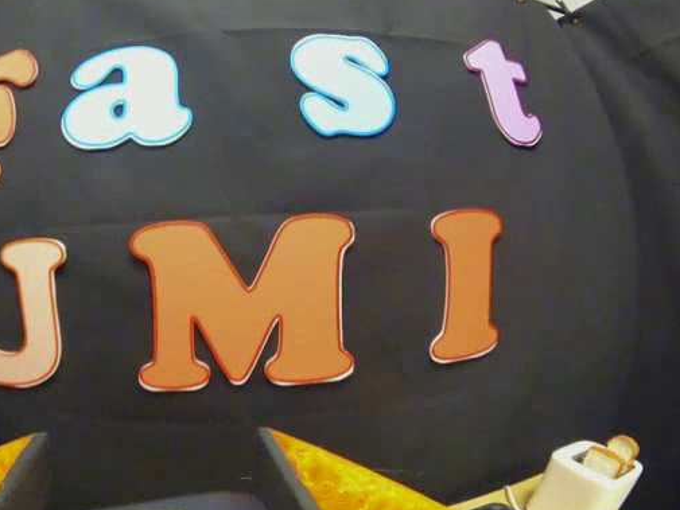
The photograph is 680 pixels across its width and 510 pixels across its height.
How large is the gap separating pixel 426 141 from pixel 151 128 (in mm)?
504

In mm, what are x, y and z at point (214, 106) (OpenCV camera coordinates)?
(-199, -294, 688)

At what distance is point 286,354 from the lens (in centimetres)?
69.9

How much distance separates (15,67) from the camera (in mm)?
576

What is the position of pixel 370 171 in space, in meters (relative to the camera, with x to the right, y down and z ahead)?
(0.061, -0.161, 0.751)

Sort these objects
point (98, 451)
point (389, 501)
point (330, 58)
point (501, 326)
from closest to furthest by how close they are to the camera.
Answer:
point (389, 501)
point (98, 451)
point (330, 58)
point (501, 326)

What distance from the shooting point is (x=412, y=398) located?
77.1cm

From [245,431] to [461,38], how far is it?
1011 millimetres

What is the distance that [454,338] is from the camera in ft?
2.61

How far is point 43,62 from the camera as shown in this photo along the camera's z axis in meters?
0.60

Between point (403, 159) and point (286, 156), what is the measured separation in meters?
0.22

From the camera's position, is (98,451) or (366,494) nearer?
(366,494)

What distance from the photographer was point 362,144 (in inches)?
29.59

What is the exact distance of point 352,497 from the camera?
0.353 feet

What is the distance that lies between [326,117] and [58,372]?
0.70m

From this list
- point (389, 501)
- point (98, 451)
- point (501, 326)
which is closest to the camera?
point (389, 501)

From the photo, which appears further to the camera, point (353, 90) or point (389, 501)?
point (353, 90)

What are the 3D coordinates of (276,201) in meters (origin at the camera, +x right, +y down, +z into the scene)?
(-0.102, -0.100, 0.700)

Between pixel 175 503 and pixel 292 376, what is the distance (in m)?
0.46

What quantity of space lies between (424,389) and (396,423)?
0.282ft

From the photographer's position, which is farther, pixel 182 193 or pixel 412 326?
pixel 412 326

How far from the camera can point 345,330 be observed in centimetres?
73.0

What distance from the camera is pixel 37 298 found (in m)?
0.59
